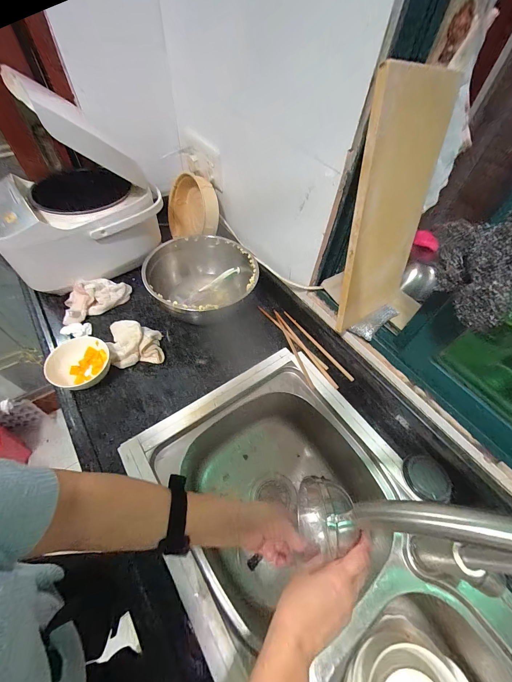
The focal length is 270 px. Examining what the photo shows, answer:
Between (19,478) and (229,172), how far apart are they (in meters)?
0.775

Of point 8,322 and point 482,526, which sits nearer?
point 482,526

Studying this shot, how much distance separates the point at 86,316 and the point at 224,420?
0.414 m

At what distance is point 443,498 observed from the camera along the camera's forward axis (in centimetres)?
45.9

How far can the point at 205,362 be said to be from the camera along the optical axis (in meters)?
0.607

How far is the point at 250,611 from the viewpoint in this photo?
19.55 inches

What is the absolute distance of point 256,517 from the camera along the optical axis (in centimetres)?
36.4

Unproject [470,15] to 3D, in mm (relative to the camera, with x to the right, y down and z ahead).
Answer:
(282, -431, 361)

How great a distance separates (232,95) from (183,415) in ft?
1.977

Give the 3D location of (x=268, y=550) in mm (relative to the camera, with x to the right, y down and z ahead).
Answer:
(19, 318, 414)

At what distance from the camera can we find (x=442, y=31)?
13.85 inches

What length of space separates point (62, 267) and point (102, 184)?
0.271 m

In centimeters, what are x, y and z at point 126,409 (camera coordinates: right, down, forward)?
(-25.6, 13.5, 53.9)

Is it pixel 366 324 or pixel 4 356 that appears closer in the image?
pixel 366 324

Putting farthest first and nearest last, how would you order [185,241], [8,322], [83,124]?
[8,322], [185,241], [83,124]

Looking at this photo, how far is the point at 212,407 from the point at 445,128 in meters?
0.629

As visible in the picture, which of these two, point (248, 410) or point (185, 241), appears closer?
point (248, 410)

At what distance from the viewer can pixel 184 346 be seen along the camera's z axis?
0.629 meters

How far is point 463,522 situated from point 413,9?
518 millimetres

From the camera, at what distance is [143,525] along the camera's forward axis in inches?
12.22

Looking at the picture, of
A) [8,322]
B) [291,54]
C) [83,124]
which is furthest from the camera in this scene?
[8,322]

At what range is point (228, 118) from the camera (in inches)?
23.40

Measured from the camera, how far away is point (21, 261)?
1.926ft
